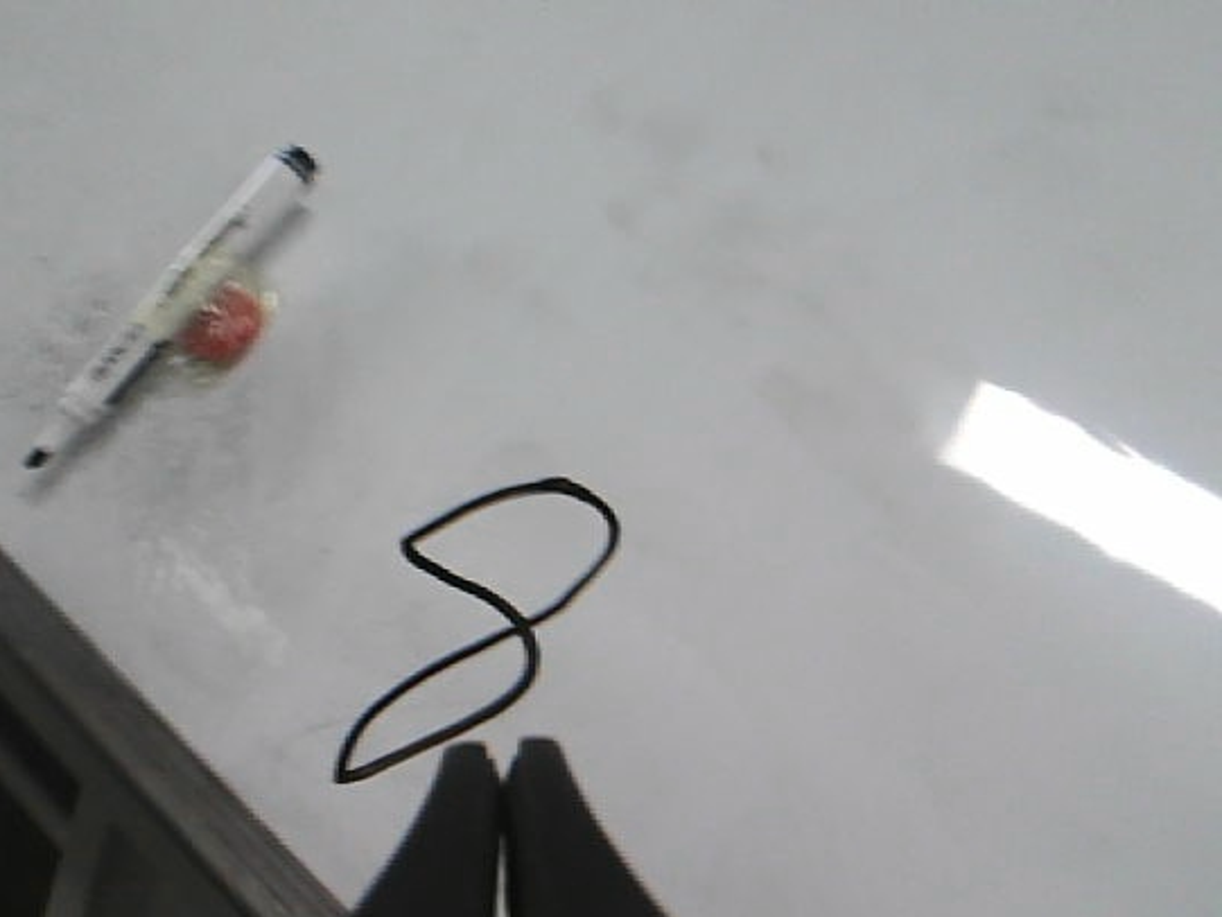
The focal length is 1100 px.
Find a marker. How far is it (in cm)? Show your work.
Pixel: (256, 213)
Edges: (26, 466), (308, 155)
Span in the image = sqrt((308 - 26)^2 + (466 - 155)^2) = 420 px
Real span: about 14.7 cm
Depth = focal length * real span / span in the image = 1100 * 14.7 / 420 = 38.5 cm
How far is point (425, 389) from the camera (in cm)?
36.3
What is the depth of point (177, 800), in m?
0.32
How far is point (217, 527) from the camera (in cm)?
36.2
